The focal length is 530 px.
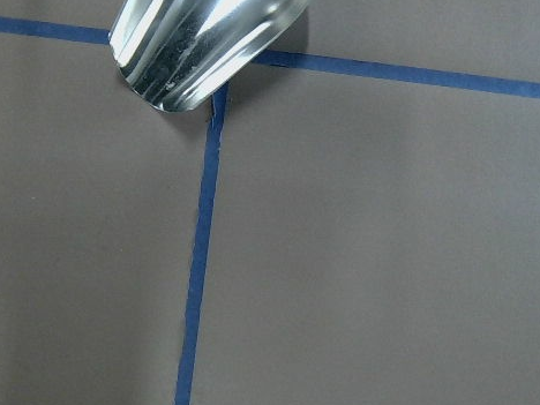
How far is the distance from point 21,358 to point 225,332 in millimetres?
135

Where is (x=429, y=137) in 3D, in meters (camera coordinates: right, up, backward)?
(0.106, 0.043, -0.364)

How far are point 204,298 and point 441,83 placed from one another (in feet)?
0.696

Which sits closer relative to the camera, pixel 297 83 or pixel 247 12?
pixel 247 12

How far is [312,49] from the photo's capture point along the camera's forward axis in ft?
1.177

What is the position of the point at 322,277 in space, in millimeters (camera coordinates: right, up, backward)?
(35, -50, -356)

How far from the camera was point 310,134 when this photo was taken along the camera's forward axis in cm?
35.7

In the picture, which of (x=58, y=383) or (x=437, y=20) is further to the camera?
(x=437, y=20)

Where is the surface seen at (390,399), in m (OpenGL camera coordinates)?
(0.080, -0.131, -0.357)

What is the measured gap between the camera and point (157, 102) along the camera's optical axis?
1.124ft

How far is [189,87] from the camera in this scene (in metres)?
0.336

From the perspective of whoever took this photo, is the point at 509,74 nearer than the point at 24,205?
No

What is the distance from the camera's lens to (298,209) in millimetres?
356

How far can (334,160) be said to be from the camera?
0.358 metres

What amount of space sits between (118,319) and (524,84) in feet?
1.023

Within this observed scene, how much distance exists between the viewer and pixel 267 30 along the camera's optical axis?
329mm

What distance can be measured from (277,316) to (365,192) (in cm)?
10.1

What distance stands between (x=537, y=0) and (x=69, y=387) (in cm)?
40.3

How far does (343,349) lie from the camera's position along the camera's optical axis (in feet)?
1.166

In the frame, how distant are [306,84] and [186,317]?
0.174m

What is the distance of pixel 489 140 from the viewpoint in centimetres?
36.7
